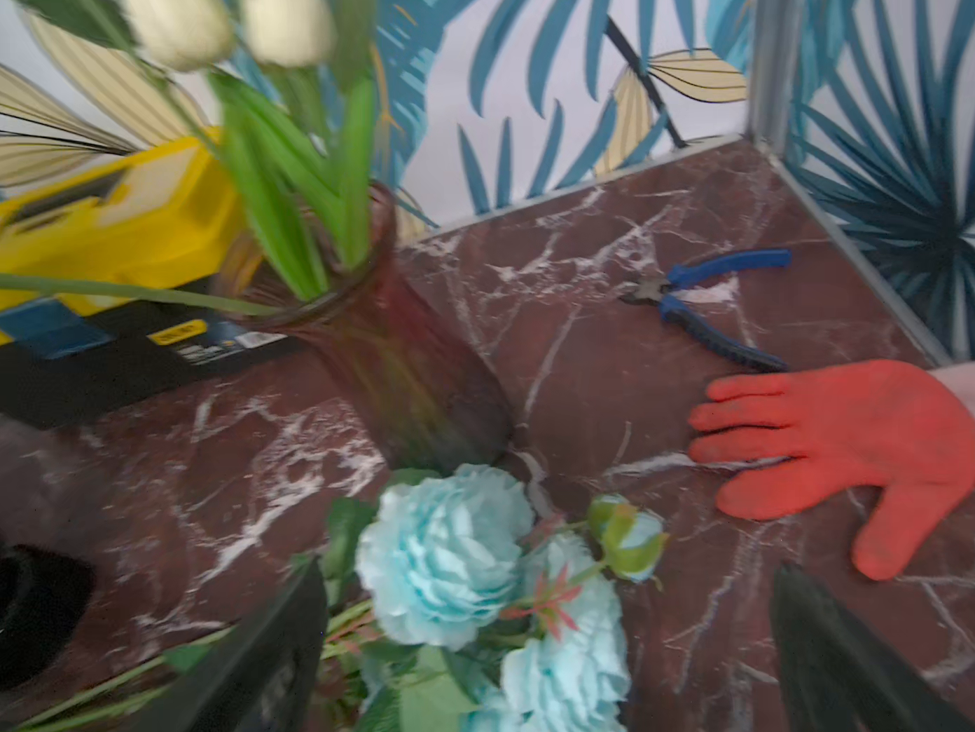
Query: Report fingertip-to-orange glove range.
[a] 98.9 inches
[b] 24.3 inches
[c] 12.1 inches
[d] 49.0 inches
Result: [c] 12.1 inches
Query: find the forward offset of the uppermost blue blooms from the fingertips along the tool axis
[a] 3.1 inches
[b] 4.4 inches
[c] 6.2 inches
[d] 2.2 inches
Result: [a] 3.1 inches
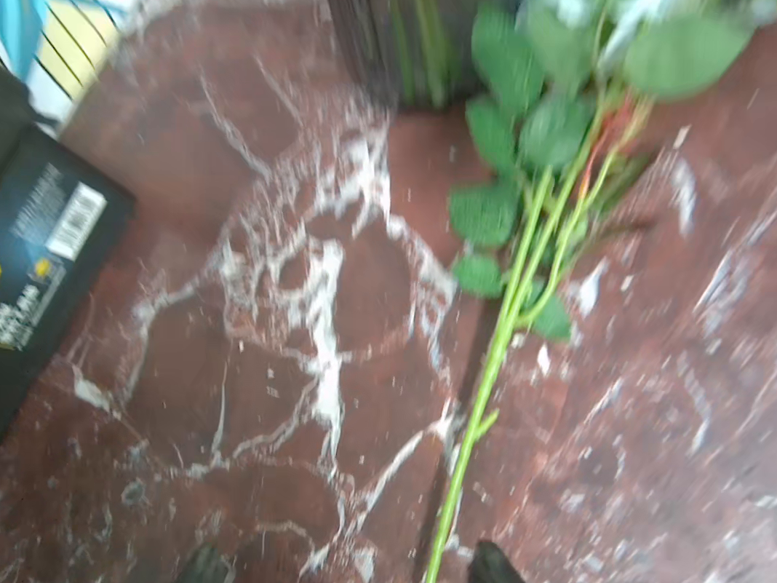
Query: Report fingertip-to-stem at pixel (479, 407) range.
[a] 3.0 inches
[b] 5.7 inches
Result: [b] 5.7 inches
